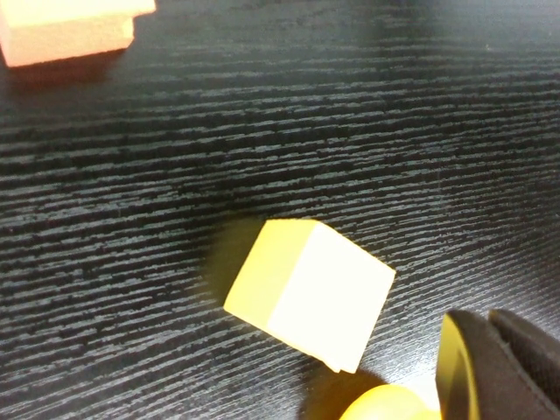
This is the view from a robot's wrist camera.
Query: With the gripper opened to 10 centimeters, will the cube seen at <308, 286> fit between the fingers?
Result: Yes.
